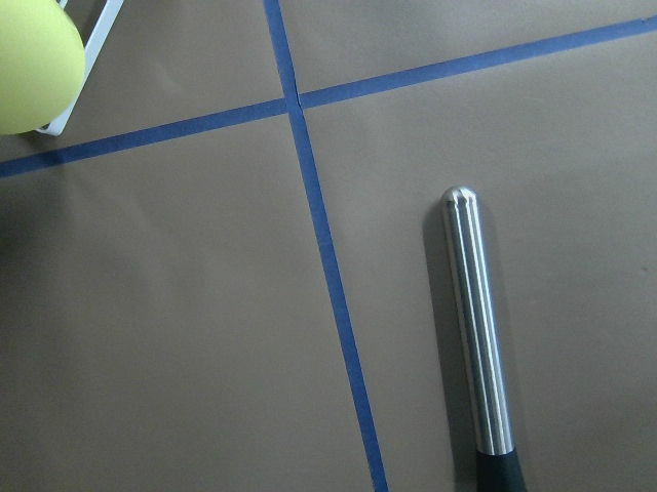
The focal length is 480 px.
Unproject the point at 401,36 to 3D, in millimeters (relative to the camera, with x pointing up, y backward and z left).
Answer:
(138, -309, -47)

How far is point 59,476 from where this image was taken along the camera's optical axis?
0.328m

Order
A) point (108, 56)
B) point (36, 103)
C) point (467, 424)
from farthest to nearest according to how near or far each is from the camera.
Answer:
point (467, 424)
point (108, 56)
point (36, 103)

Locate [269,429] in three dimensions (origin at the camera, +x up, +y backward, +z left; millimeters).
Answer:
(-125, -328, 41)

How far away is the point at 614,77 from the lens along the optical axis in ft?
1.026

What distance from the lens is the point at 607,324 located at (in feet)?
1.069

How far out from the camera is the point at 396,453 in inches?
13.02

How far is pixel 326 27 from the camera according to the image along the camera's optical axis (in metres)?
0.307

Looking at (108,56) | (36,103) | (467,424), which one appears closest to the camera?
(36,103)

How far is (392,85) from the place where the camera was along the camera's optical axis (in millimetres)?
311

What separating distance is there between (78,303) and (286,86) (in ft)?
0.656

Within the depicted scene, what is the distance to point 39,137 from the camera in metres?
0.310

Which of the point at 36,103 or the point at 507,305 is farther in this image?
the point at 507,305

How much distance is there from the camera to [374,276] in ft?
1.052

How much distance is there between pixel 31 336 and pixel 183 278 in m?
0.110

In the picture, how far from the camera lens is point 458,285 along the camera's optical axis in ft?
1.022

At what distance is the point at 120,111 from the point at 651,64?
1.145 feet

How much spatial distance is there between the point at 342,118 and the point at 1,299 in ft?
0.843

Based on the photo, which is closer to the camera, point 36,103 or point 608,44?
point 36,103

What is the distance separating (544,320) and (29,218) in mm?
351

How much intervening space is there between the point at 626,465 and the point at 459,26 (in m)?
0.324

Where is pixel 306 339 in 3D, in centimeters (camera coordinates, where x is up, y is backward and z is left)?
(-6.2, -32.3, 1.5)

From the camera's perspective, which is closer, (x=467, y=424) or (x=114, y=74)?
(x=114, y=74)
